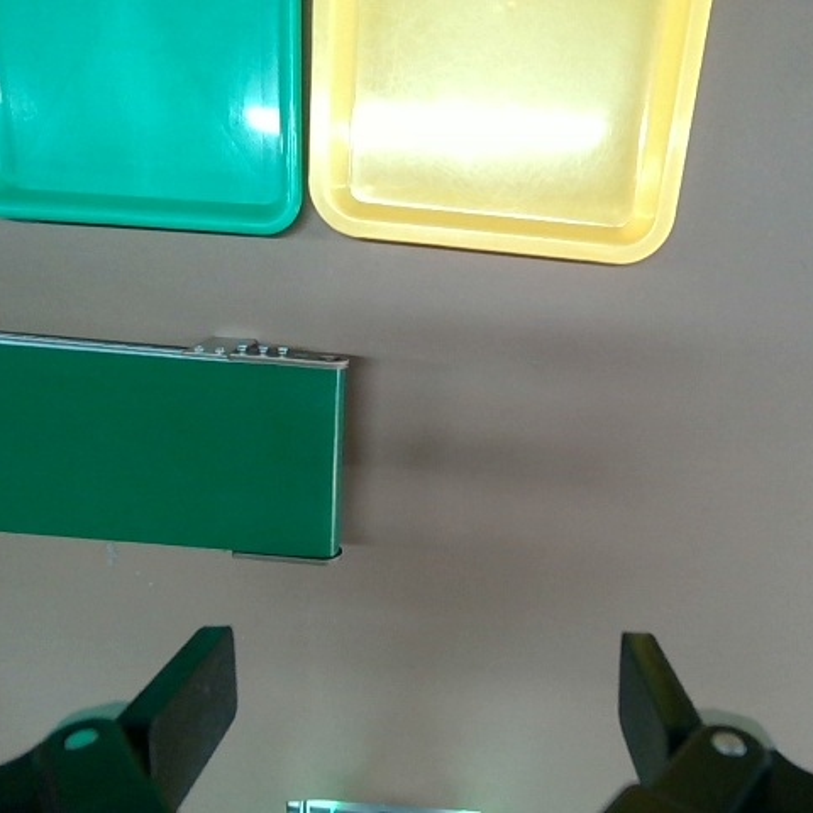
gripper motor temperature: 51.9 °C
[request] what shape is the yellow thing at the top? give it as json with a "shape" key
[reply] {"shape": "rectangle with rounded corners"}
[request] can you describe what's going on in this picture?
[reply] it's a view down onto a plain greyish-brown surface, with a green tray and a yellow tray side by side at the top. a small green conveyor belt comes in from the left, and two dark gripper fingers reach in from the bottom corners. a bit of something shiny also peeks in at the bottom edge.
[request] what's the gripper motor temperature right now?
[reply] the gripper motor is at 51.9 °C.
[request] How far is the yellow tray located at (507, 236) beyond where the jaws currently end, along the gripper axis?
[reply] about 33.7 cm
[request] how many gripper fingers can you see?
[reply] there are two gripper fingers in view.
